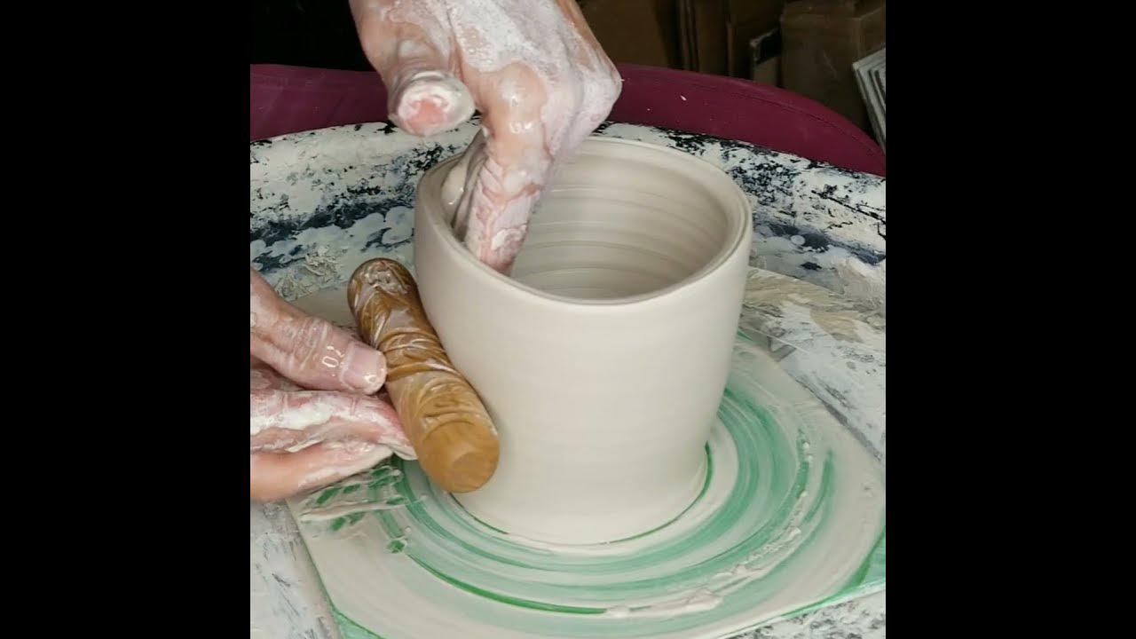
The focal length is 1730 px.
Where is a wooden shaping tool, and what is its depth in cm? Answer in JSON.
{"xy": [422, 380], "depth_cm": 64.6}
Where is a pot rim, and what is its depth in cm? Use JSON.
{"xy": [596, 303], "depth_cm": 61.4}
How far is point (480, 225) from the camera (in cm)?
64.3
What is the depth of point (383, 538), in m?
0.667
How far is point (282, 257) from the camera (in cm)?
83.5
